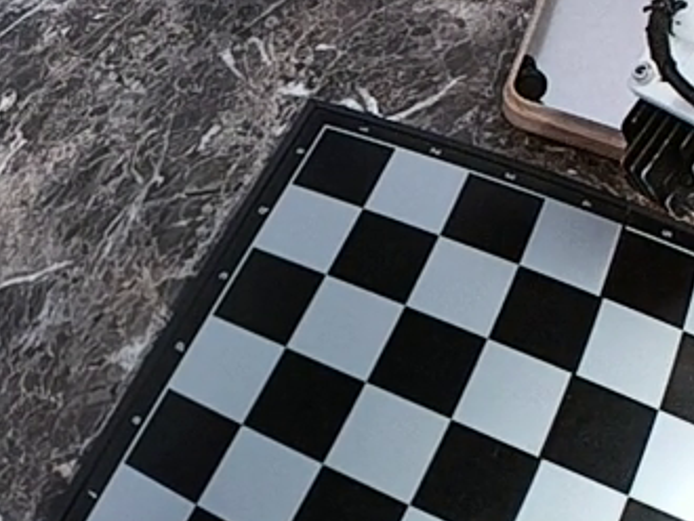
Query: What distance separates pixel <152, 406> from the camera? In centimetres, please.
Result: It's about 24.7cm away.
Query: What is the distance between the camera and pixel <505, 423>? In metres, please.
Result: Around 0.230m.
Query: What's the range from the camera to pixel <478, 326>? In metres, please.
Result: Approximately 0.249m.
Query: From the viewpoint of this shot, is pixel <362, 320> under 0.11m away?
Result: no
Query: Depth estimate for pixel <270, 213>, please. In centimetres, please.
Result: Pixel <270, 213> sits about 28.2cm away.
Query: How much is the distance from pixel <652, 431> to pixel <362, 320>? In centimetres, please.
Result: The distance is about 10.8cm.
